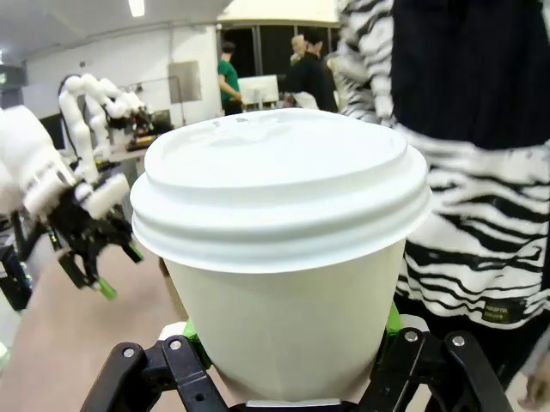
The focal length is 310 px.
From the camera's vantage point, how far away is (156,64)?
5.110 meters

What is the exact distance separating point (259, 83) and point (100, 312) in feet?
14.594

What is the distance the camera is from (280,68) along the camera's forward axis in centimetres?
591.1

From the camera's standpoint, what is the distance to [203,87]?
558.8 cm

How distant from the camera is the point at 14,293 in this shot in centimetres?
155.5

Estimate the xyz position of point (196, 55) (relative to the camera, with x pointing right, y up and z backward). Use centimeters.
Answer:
(-150.9, 302.6, -534.8)

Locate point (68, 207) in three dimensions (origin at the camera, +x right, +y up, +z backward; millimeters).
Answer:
(-295, 8, -379)

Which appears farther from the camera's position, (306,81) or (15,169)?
(306,81)

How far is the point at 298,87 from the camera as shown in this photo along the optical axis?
8.730 feet

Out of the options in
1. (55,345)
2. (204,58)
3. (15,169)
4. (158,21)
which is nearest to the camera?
(15,169)

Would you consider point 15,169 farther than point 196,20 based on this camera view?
No

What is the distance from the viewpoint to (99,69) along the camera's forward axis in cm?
468.1

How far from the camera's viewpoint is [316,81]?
2.653 meters

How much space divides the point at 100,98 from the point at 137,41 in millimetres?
3931

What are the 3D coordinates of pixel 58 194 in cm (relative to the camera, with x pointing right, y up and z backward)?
(-30.4, 2.6, -36.6)

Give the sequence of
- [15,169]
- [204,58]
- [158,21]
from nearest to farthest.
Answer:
[15,169] < [158,21] < [204,58]

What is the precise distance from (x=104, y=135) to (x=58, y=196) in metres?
2.557

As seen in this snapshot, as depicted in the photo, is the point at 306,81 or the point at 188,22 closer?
the point at 306,81

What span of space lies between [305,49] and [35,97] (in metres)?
4.942

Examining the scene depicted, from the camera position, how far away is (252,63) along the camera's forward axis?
5748 mm

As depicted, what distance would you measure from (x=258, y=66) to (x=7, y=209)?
20.239 ft

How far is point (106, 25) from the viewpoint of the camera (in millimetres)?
3928
